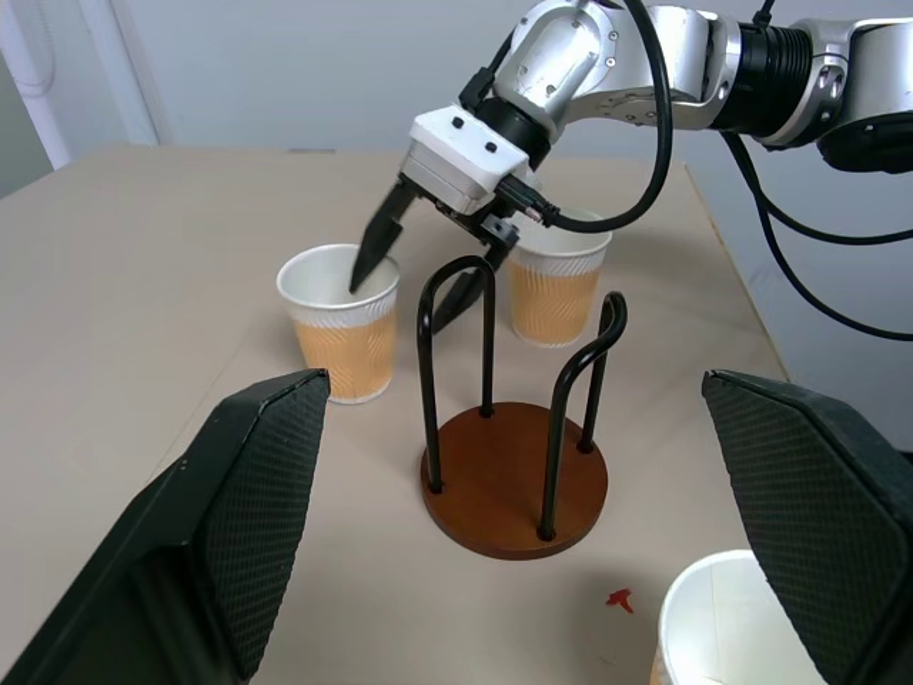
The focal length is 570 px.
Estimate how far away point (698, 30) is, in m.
0.28
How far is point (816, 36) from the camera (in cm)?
29.2
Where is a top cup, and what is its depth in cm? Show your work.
Location: (557, 263)
Endpoints: (510, 276), (593, 293)
Span in pixels = √((593 - 510)² + (293 - 276)²) = 85 px
True span ≈ 5.9 cm
Distance = focal length · true span / span in pixels = 570 · 5.9 / 85 = 39.6 cm
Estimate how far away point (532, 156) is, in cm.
30.6
